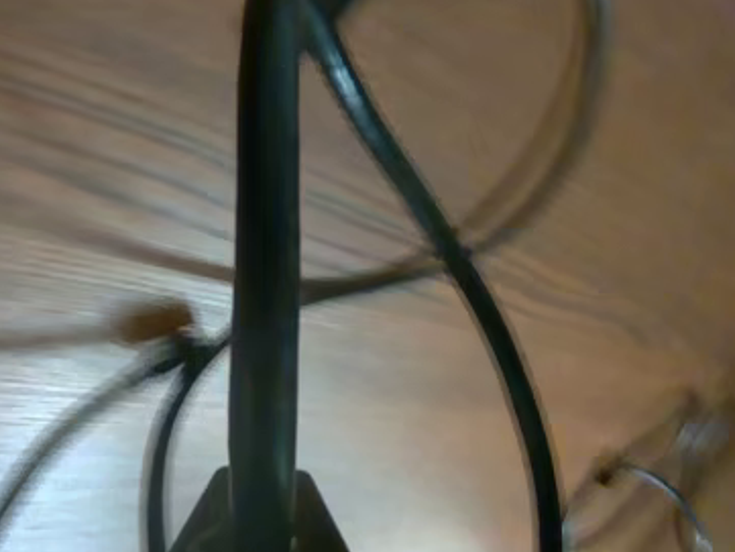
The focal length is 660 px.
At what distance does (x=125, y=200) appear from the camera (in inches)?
7.47

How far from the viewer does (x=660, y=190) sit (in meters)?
0.381

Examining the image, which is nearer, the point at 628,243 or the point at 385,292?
the point at 385,292

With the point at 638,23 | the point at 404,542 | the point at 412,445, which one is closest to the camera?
the point at 638,23

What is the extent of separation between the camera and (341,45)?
0.209m

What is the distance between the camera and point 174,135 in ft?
0.619

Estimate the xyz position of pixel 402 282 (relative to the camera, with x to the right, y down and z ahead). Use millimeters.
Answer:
(14, 3, 288)

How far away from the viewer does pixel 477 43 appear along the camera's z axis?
0.803 feet

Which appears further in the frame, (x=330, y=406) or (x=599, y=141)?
(x=599, y=141)

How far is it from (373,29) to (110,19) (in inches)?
3.39

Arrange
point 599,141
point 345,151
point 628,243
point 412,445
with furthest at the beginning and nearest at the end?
point 628,243, point 412,445, point 599,141, point 345,151

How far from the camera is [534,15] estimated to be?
0.256 m

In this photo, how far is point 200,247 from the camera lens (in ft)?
0.704

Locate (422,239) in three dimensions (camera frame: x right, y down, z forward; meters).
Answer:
(0.022, -0.015, 0.281)

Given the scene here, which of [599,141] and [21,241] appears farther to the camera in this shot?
[599,141]

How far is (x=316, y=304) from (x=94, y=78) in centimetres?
12.6

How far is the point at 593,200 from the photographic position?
0.347 m

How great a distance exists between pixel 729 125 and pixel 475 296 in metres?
0.184

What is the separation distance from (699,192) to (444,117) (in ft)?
0.735

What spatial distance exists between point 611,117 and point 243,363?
29.0 centimetres

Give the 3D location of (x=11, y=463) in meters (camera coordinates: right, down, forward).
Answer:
(-0.122, 0.064, 0.211)

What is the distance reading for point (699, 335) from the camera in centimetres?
53.2

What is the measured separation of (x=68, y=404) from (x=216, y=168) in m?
0.095
